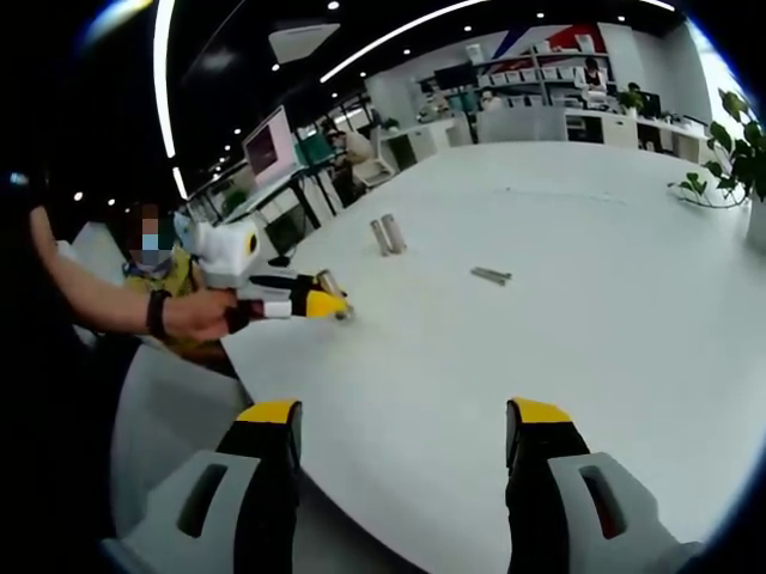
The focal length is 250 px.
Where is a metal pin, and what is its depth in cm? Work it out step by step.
Pixel: (389, 224)
Edge pixels: (386, 214), (400, 253)
Size in the image = sqrt((400 - 386)^2 + (253 - 214)^2) = 41 px
True size ≈ 6.8 cm
Depth = focal length * true size / size in the image = 250 * 6.8 / 41 = 41.5 cm
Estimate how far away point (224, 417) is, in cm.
24.2
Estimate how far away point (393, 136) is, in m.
3.138
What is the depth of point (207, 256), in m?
0.219
